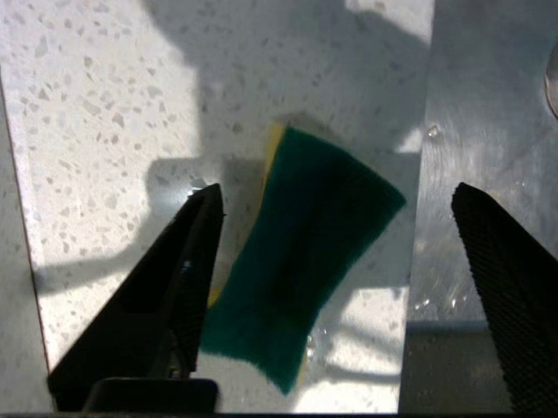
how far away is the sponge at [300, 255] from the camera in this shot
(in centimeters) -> 12.2 cm
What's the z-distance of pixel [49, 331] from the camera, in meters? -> 0.168 m
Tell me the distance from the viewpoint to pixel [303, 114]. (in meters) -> 0.144 m
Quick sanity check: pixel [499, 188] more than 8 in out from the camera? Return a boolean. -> True
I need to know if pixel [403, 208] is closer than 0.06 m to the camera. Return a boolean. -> False
